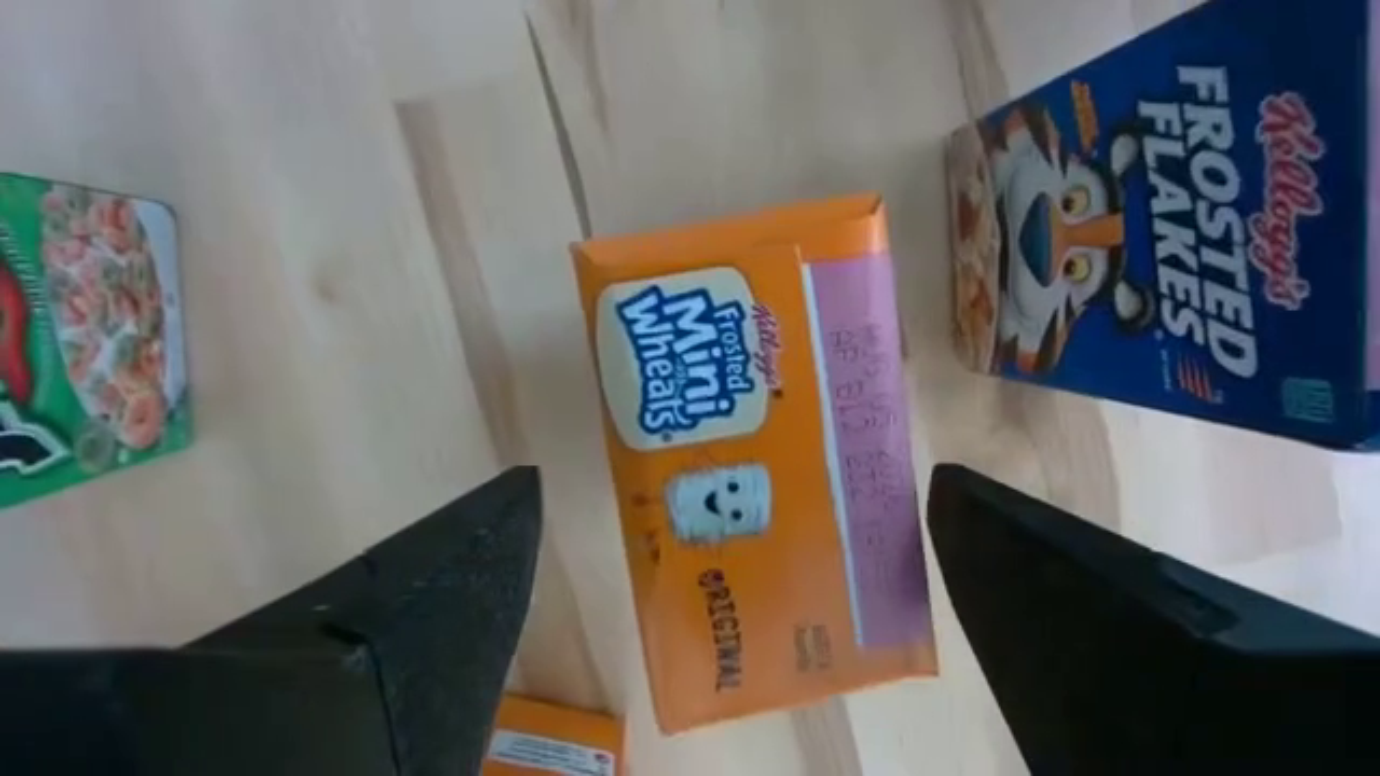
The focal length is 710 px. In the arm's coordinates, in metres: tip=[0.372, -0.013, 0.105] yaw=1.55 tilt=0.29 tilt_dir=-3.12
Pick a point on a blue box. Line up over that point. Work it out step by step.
Blue box: at (1176, 238)
Going straight down, the gripper lands at: (755, 502)
Error right in the image: about 0.078 m
Error up in the image: about 0.045 m
Image right, in the arm's axes = (cos(yaw), sin(yaw)) = (cos(1.55), sin(1.55)) = (0.021, 1.000)
Image up, in the arm's axes = (-sin(yaw), cos(yaw)) = (-1.000, 0.021)
Move = error right * image right + error up * image up = 0.078 * (0.021, 1.000) + 0.045 * (-1.000, 0.021) = (-0.043, 0.079) m
Target = tip + move = (0.372, -0.013) + (-0.043, 0.079) = (0.329, 0.066) m
Distance to move = sqrt((-0.043)^2 + 0.079^2) = 0.090 m
Lined up to begin with (within 0.02 m)? 0.090 >= 0.02, so no
